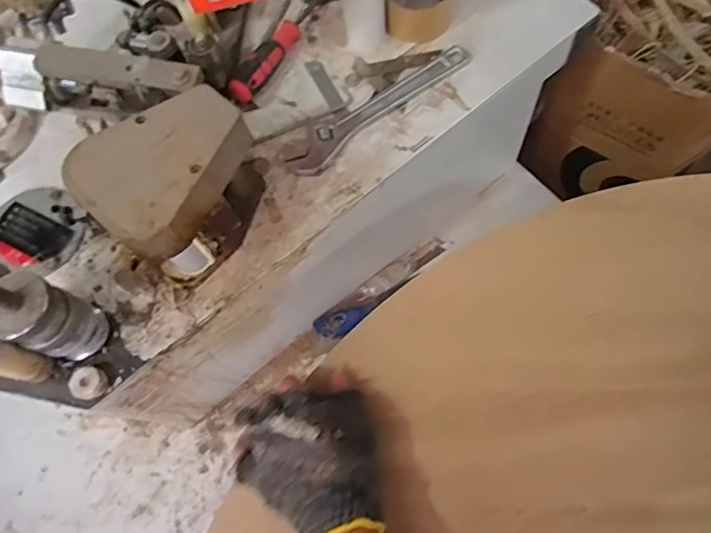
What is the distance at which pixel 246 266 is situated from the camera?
0.54m

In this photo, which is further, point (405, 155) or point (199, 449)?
point (199, 449)

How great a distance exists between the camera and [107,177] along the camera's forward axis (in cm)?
45.8

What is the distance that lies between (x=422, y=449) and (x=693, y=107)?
1.948 feet

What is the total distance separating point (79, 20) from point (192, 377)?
0.49 m

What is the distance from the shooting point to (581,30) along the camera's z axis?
0.63m

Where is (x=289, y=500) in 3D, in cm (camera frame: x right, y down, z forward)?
(-5.0, 18.0, 39.7)

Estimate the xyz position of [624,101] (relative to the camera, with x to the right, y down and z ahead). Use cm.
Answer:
(39.0, -23.9, 74.2)

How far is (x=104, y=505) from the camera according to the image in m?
0.71

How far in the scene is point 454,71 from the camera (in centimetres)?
59.9

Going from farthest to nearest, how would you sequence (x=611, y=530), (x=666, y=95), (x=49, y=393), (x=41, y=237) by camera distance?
(x=666, y=95), (x=41, y=237), (x=49, y=393), (x=611, y=530)

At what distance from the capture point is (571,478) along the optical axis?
0.41 metres

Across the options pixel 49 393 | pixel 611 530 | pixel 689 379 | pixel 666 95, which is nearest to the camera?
pixel 611 530

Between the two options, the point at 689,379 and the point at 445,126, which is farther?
the point at 445,126

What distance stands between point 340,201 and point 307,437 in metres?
0.27

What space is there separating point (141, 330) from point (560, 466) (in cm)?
41.0

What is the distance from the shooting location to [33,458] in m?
0.73

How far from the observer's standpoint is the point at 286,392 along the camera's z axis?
42.9cm

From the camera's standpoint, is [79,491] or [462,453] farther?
[79,491]

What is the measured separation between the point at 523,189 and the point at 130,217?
588 millimetres

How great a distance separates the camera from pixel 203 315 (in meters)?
0.53

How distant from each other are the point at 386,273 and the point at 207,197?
35.7 cm

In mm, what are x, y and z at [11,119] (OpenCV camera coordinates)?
(-389, -166, 618)
